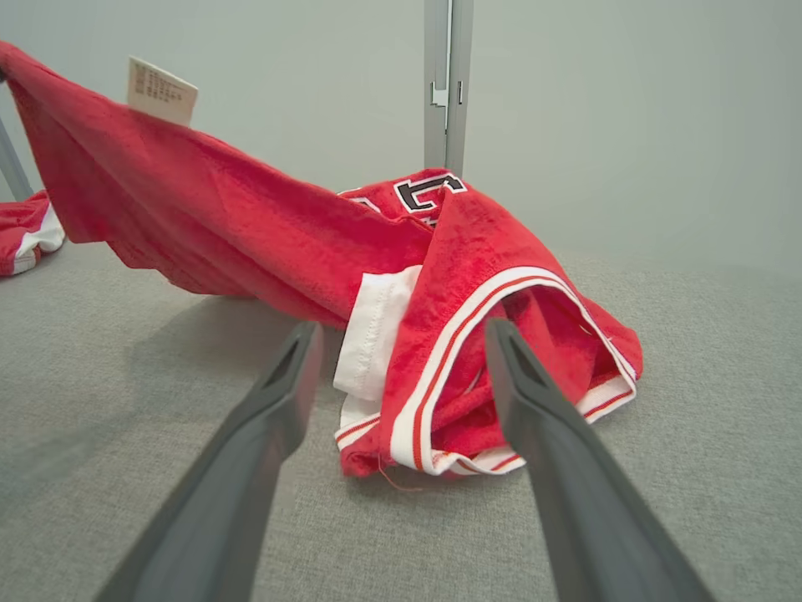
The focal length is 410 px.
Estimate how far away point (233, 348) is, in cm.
29.7
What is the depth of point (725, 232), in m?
0.69
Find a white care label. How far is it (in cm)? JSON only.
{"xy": [159, 93], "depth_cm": 17.2}
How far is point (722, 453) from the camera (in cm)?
22.0
